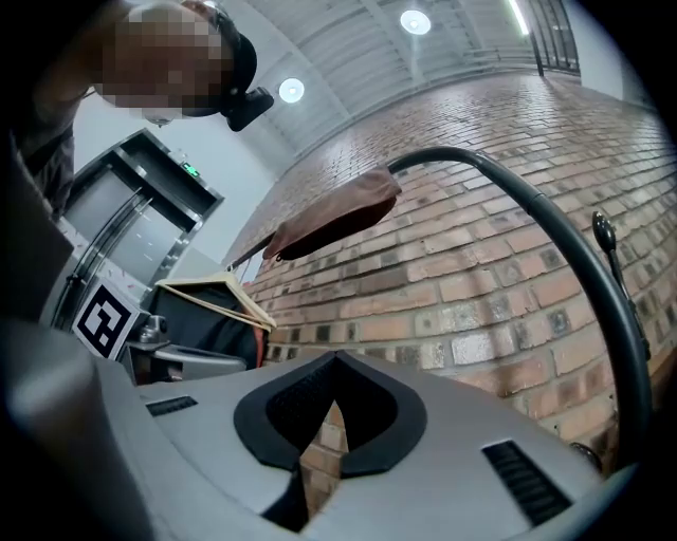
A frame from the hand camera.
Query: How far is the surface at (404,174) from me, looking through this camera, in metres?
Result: 0.589 metres
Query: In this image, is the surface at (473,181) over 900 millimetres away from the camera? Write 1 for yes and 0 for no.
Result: 0
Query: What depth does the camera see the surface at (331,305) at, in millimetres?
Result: 448 millimetres
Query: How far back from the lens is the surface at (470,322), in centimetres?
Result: 23.7 centimetres
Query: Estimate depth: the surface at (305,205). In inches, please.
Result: 41.0 inches
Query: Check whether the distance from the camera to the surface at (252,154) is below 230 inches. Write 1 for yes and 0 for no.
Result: 1
